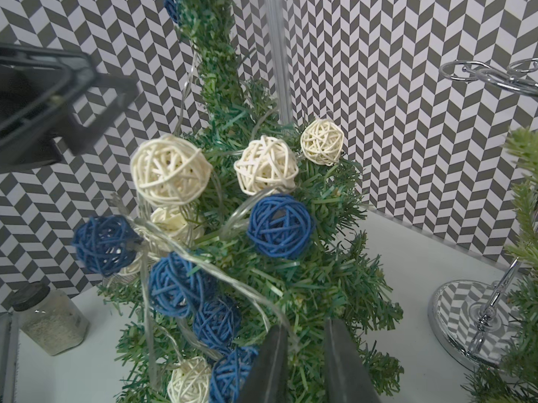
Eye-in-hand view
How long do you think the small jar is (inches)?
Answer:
4.8 inches
